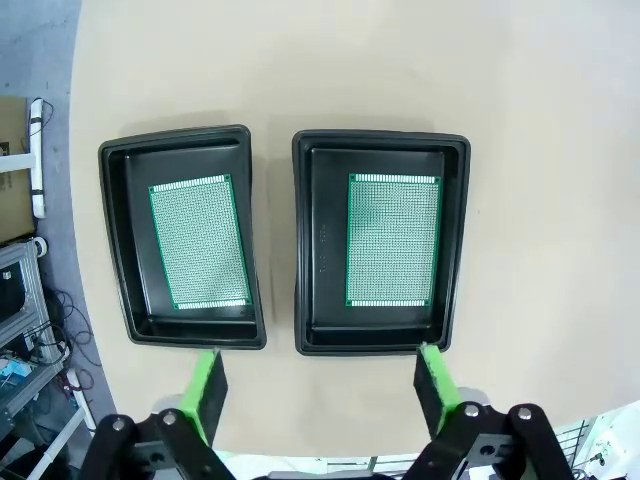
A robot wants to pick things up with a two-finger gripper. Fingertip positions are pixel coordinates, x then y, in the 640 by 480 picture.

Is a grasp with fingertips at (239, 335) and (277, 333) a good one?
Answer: No

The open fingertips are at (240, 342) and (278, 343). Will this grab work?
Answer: No

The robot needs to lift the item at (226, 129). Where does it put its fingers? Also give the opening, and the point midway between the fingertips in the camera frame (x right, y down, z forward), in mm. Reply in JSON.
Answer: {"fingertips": [[230, 242], [272, 241]], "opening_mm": 36, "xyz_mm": [-58, -3, 301]}

